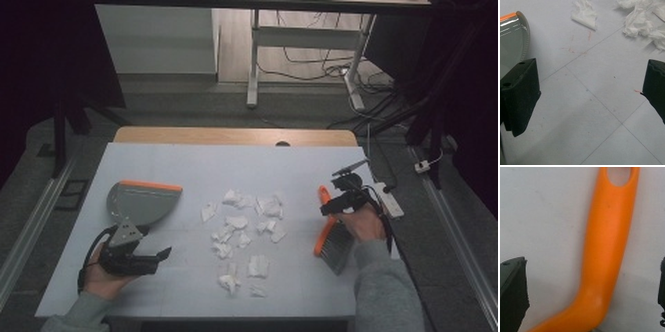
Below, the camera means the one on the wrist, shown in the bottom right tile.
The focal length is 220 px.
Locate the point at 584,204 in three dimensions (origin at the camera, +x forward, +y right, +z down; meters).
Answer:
(0.142, 0.001, -0.028)

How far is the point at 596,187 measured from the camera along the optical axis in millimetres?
135

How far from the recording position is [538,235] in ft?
0.46

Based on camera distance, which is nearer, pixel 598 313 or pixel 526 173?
pixel 598 313

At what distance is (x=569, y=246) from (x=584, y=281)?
0.03 m

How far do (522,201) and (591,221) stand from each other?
4.8cm

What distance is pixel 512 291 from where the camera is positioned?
3.13 inches

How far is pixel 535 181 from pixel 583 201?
3.4cm

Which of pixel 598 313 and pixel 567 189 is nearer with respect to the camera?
pixel 598 313

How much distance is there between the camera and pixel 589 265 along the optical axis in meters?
0.12

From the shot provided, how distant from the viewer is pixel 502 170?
0.14m

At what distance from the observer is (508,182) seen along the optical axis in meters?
0.14

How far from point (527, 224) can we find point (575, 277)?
0.04m

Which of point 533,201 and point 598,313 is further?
point 533,201

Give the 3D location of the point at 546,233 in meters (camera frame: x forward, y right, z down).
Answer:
(0.141, -0.023, -0.010)

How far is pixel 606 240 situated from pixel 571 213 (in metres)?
0.03

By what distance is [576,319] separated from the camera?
0.12m

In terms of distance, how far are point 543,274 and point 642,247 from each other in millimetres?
63

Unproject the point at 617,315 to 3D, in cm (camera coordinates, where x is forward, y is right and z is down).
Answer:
(13.5, 2.1, 4.0)

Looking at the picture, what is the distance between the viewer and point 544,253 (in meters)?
0.14

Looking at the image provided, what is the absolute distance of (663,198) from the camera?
0.14 m
